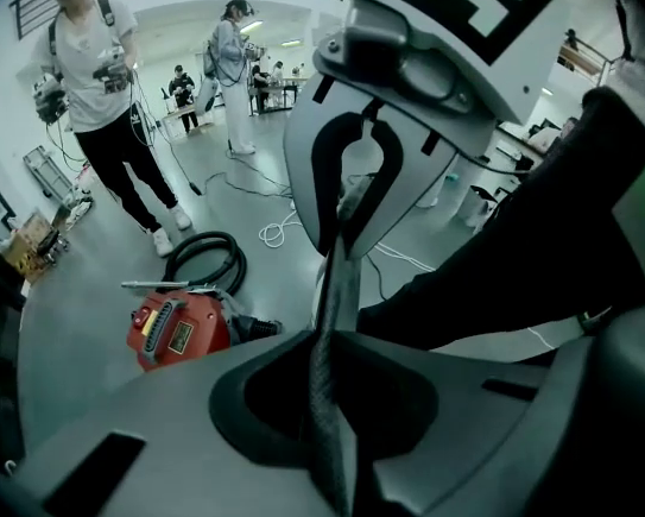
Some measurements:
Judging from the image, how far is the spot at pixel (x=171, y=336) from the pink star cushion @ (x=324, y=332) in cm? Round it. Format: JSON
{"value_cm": null}
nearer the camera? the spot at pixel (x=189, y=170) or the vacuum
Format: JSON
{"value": "vacuum"}
